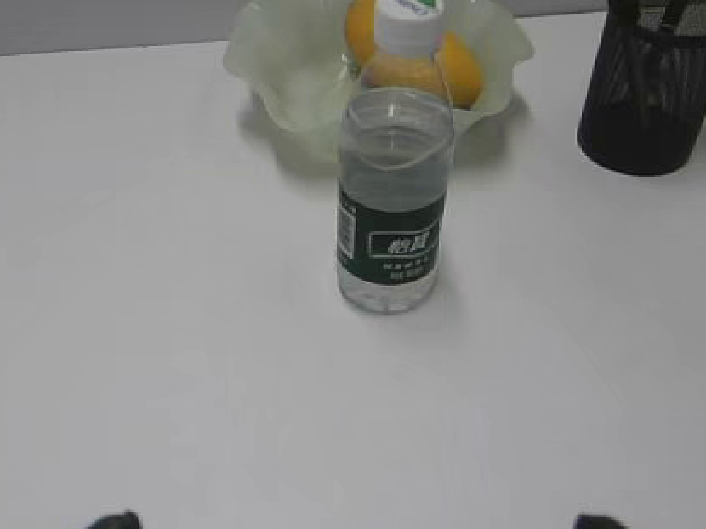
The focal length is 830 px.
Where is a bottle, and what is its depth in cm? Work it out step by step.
Pixel: (395, 147)
Edges: (339, 149), (451, 151)
Size in pixels = sqrt((451 - 339)^2 + (151 - 149)^2) = 112 px
Real size: about 5.6 cm
Distance from the camera = focal length * real size / size in pixels = 830 * 5.6 / 112 = 41.5 cm
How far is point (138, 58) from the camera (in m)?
0.66
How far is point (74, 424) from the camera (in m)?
0.43
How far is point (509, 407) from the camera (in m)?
0.44
